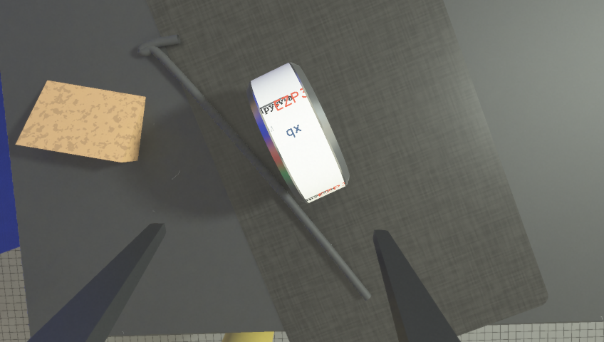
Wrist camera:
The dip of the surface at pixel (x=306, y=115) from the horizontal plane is 7°.
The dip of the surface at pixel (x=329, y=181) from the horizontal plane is 50°.
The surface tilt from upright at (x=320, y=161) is 63°.
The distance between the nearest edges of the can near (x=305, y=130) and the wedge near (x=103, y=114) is 9.2 centimeters.
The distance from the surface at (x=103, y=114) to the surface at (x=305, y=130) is 17.0 centimeters.
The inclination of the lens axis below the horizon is 85°.
